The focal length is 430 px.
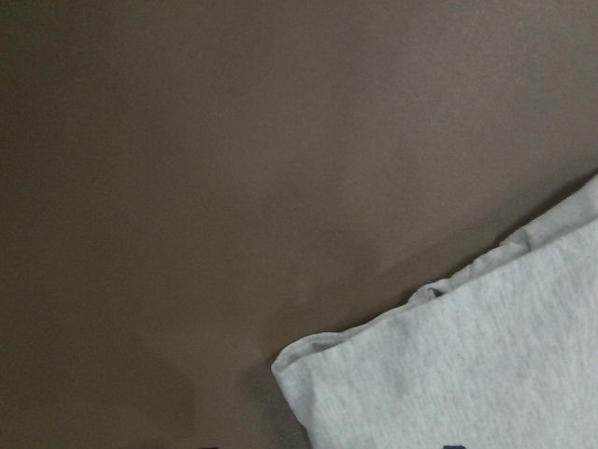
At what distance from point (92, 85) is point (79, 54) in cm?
1.1

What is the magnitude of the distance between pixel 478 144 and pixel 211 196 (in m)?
0.113

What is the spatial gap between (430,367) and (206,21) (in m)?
0.153

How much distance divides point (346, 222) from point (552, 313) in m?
0.093

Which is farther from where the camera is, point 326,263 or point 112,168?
point 326,263

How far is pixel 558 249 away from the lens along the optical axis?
0.175m

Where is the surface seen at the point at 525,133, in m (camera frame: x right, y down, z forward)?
(0.098, -0.041, 0.188)

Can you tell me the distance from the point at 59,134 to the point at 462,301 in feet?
0.515

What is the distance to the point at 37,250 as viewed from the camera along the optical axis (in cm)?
14.4

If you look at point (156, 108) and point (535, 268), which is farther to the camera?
point (535, 268)

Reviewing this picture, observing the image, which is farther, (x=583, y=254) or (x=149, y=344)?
(x=583, y=254)

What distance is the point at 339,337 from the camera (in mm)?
169

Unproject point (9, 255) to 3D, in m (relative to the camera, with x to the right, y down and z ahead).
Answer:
(-0.095, 0.009, 0.142)

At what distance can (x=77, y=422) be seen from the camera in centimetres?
15.0

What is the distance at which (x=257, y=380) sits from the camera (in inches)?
6.50

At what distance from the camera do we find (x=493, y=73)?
18.2cm

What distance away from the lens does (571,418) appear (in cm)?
18.3

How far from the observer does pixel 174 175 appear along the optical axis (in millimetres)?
154

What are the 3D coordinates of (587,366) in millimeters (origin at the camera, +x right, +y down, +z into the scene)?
(122, 59, 183)

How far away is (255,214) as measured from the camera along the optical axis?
0.161m

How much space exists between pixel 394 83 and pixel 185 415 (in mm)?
149
